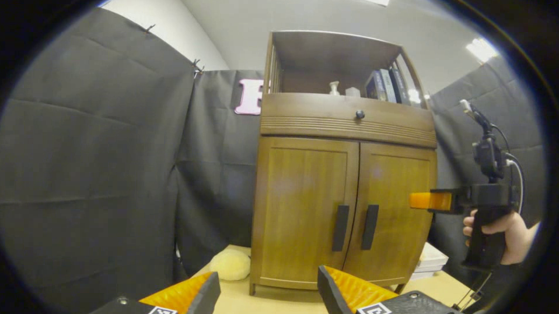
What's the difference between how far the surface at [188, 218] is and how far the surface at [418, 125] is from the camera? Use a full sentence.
The surface at [188, 218] is farther from the camera than the surface at [418, 125] by 523 mm.
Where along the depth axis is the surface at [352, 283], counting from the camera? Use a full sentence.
Looking through the camera, the surface at [352, 283] is about 92 mm away.
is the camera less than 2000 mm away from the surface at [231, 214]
yes
